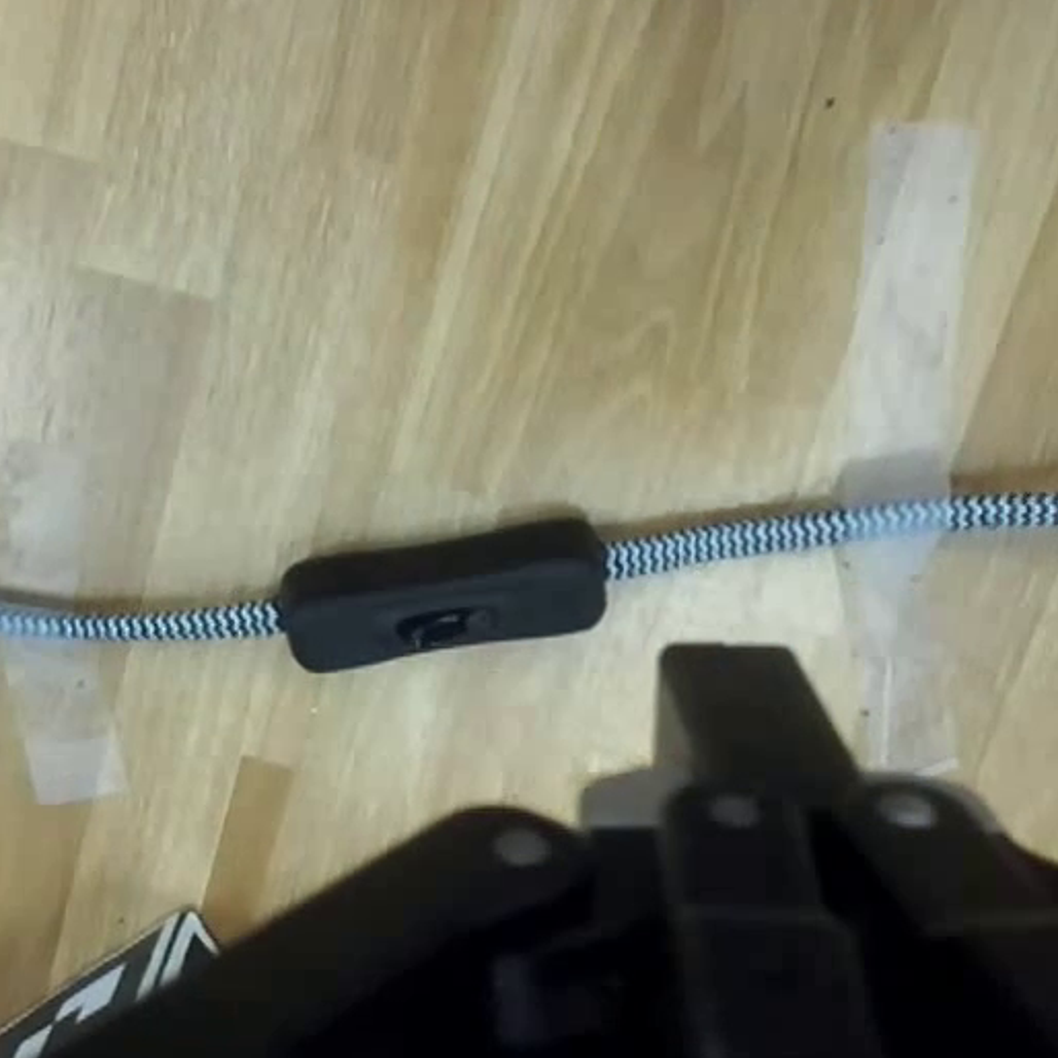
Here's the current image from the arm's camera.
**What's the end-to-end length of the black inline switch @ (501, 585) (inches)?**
2.2 inches

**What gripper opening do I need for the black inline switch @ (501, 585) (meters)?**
0.019 meters

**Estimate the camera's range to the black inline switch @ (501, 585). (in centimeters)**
26.3 centimeters

